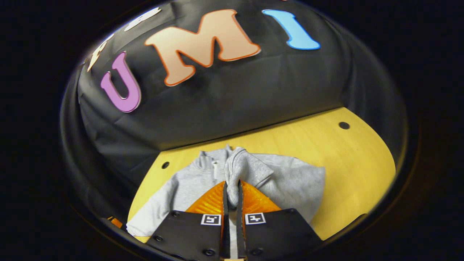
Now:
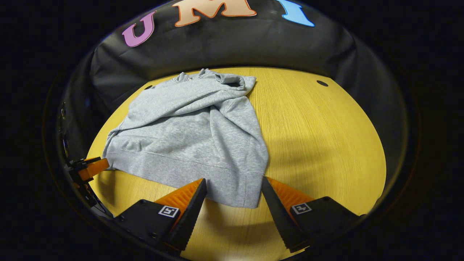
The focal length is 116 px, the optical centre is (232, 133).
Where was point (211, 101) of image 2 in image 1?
hidden
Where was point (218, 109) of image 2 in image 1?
hidden
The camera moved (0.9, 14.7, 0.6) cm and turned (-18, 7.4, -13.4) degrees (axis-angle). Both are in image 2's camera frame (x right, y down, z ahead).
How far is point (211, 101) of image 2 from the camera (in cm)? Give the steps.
Match in image 1: hidden, so can't triangulate
Depth by eye ~ 20.7 cm
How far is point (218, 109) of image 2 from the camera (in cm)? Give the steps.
Match in image 1: hidden, so can't triangulate
Depth by eye ~ 22.3 cm
